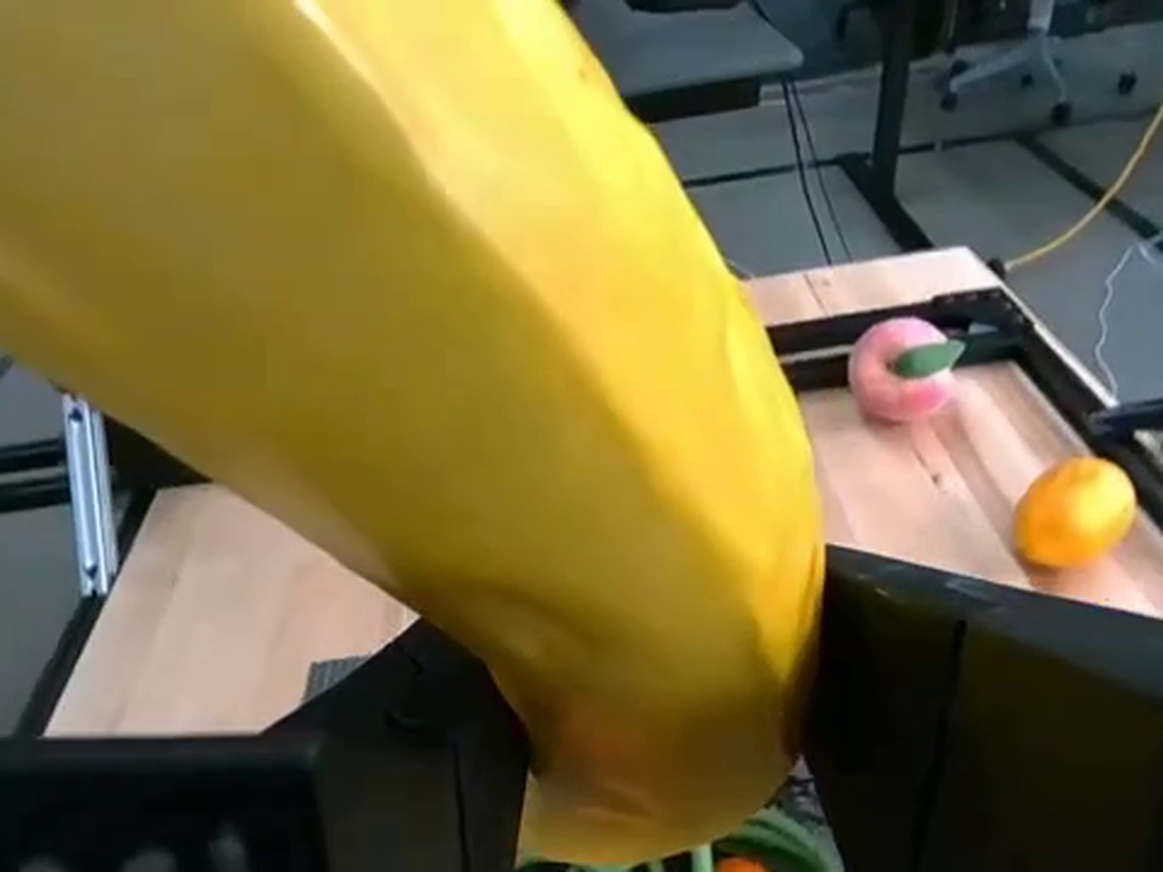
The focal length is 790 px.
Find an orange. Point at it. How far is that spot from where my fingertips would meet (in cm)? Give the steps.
Where the fingertips would meet: at (654, 569), depth ~ 10.9 cm
Orange: at (1072, 512), depth ~ 46.2 cm
Forward = object depth - fingertip depth = 46.2 - 10.9 = 35.3 cm
Right of the fingertips ~ 28.3 cm
Down from the fingertips ~ 2.7 cm
Straight-line distance = sqrt(forward**2 + right**2 + down**2) = sqrt(35.3**2 + 28.3**2 + 2.7**2) = 45.3 cm
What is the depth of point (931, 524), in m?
0.523
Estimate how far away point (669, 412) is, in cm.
6.5
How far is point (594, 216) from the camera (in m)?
0.060
